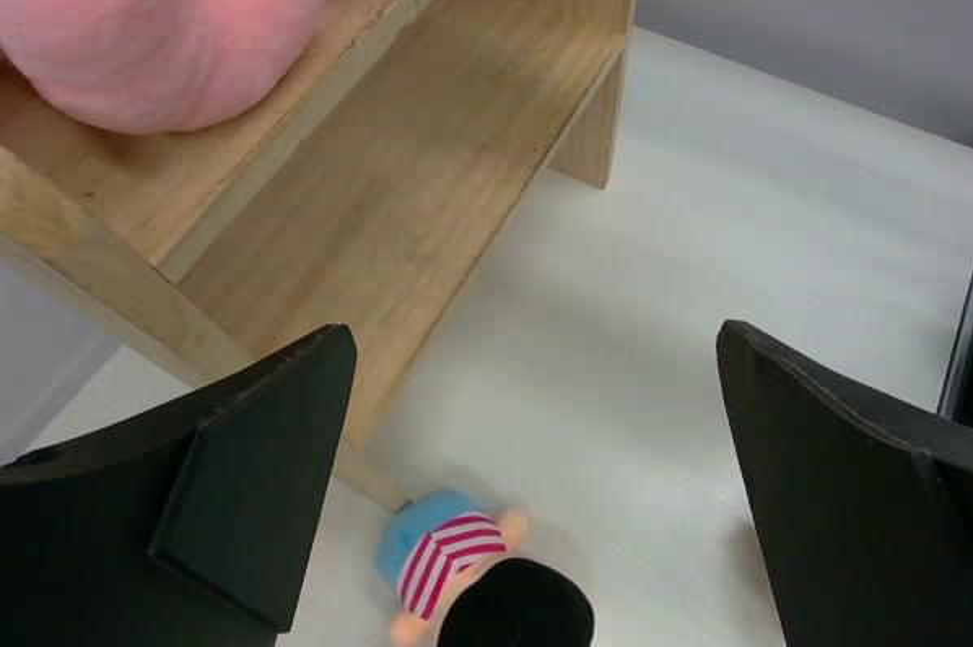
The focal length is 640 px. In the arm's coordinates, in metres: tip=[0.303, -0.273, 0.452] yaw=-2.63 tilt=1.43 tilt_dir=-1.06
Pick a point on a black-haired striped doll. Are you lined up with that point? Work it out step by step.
Black-haired striped doll: at (464, 582)
Where the gripper would land if lowered vertically: (559, 565)
Offset right in the image ≈ -0.067 m
Offset up in the image ≈ -0.020 m
Image right, in the arm's axes = (cos(yaw), sin(yaw)) = (cos(-2.63), sin(-2.63)) = (-0.872, -0.490)
Image up, in the arm's axes = (-sin(yaw), cos(yaw)) = (0.490, -0.872)
Move = offset right × image right + offset up × image up = -0.067 × (-0.872, -0.490) + (-0.020) × (0.490, -0.872) = (0.049, 0.050) m
New position = tip + move = (0.303, -0.273) + (0.049, 0.050) = (0.352, -0.223) m
Length of the move = √(0.049² + 0.050²) = 0.070 m
Lined up (within 0.02 m)? 0.070 ≥ 0.02, so no
